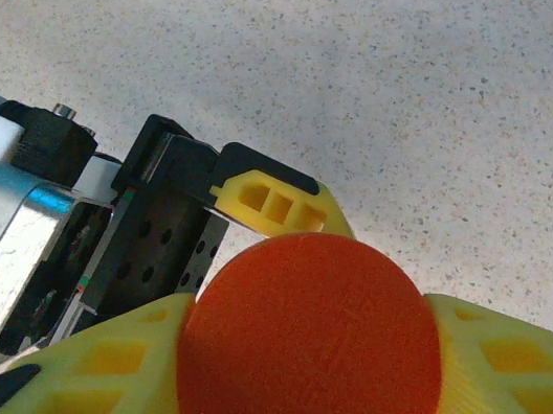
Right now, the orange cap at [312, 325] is 17 mm from the gripper tips.
